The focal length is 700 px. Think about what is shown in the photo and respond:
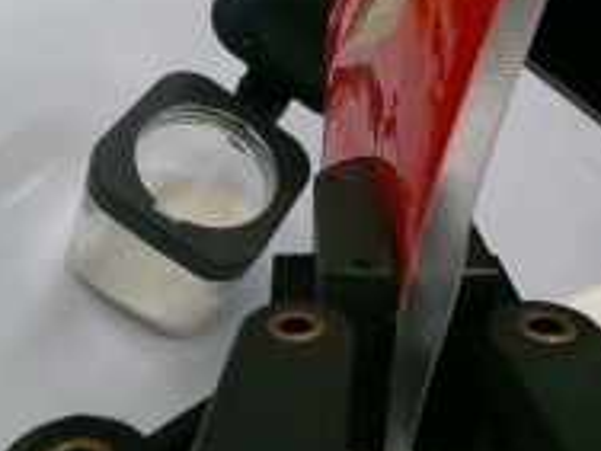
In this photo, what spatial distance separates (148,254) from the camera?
264 millimetres

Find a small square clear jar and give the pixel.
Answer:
[180,215]

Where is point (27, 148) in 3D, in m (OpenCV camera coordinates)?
(-0.131, -0.037, 0.333)

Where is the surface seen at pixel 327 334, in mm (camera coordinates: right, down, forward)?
(3, 11, 74)

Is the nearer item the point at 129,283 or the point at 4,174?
the point at 129,283

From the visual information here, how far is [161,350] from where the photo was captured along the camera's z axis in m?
0.313

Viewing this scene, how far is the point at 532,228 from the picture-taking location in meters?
0.440

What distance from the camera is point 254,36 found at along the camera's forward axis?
27.3 cm

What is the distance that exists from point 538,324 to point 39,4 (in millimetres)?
367

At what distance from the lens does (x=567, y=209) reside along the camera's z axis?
461 mm

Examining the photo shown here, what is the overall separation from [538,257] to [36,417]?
30.1cm

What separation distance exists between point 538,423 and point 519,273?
0.374m

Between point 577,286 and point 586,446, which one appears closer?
point 586,446

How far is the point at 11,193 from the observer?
0.320m

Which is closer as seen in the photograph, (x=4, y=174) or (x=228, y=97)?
(x=228, y=97)

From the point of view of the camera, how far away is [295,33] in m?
0.263

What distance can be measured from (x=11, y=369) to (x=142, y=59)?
18.4 cm

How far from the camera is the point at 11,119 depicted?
1.106 feet
